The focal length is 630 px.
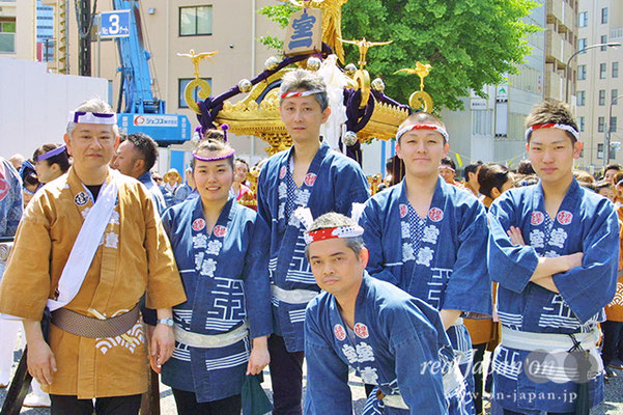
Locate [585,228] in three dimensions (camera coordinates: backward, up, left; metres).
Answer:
(-2.57, -0.09, -1.11)

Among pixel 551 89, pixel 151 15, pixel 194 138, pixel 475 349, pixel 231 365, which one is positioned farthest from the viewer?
pixel 551 89

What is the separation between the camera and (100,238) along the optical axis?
2512 millimetres

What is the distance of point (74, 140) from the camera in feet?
8.48

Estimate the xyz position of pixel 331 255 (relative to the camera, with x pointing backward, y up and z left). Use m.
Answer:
(-2.18, -0.17, -0.07)

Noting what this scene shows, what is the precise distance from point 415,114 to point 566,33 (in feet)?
136

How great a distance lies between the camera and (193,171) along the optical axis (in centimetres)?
295

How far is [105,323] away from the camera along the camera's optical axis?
2.54m

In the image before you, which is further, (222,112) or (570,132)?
(222,112)

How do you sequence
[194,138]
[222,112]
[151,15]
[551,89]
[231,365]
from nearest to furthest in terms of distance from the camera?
1. [231,365]
2. [194,138]
3. [222,112]
4. [151,15]
5. [551,89]

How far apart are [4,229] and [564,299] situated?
11.9 feet

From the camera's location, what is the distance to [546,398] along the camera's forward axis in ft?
8.33

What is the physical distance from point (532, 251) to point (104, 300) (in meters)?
1.73

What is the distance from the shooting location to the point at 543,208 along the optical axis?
268 centimetres

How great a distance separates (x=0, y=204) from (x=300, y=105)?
252 cm

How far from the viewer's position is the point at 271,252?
2963mm

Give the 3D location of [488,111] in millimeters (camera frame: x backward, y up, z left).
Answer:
(-27703, 4213, -7789)

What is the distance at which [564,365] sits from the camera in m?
2.53

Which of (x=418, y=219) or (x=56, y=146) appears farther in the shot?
(x=56, y=146)

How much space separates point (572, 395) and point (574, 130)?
3.60ft

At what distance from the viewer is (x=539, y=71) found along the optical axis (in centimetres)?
3344

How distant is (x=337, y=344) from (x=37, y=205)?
51.1 inches

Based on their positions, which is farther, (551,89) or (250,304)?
(551,89)
